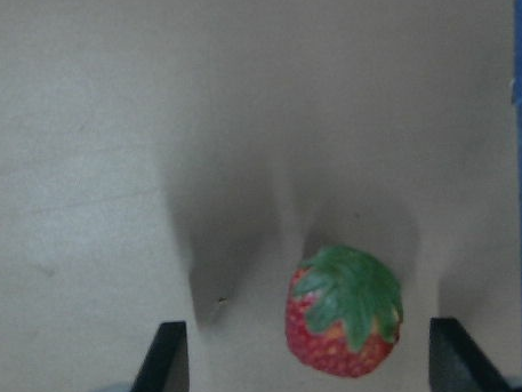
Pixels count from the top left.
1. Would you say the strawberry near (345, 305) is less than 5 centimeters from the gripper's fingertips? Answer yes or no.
Yes
